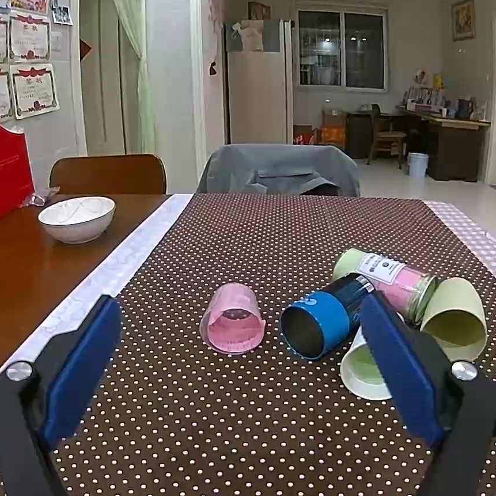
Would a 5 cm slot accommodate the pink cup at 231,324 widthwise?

no

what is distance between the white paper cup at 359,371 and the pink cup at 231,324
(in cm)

around 15.2 cm

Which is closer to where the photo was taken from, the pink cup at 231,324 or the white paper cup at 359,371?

the white paper cup

